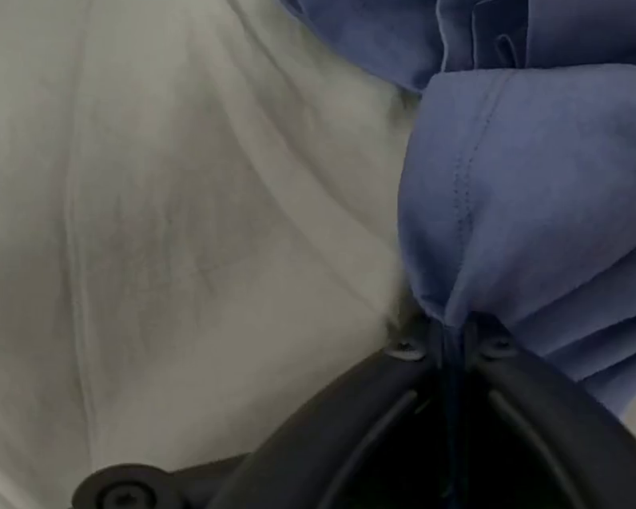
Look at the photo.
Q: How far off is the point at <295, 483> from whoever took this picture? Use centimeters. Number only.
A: 6.4
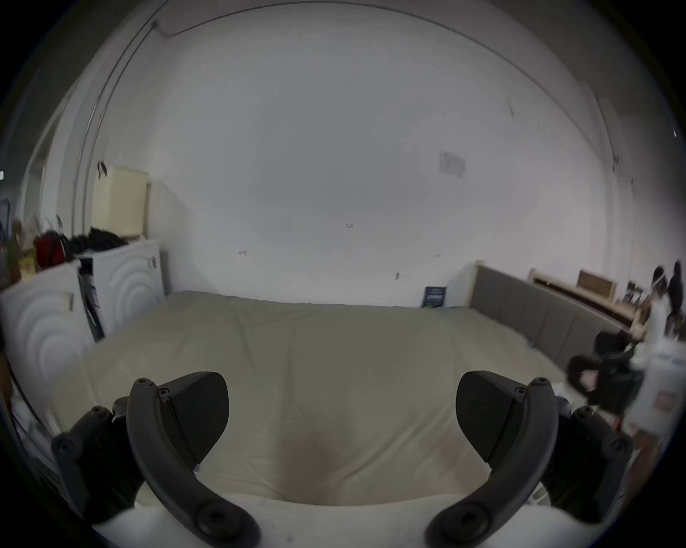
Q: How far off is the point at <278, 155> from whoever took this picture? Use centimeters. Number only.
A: 103.5
